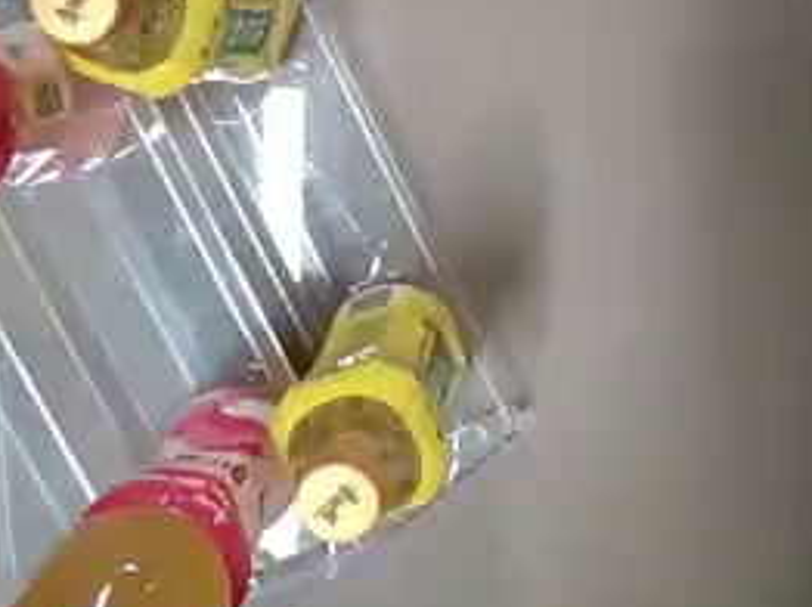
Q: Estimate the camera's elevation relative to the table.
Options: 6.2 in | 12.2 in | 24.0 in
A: 24.0 in
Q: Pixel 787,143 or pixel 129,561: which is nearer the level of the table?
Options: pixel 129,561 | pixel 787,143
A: pixel 787,143
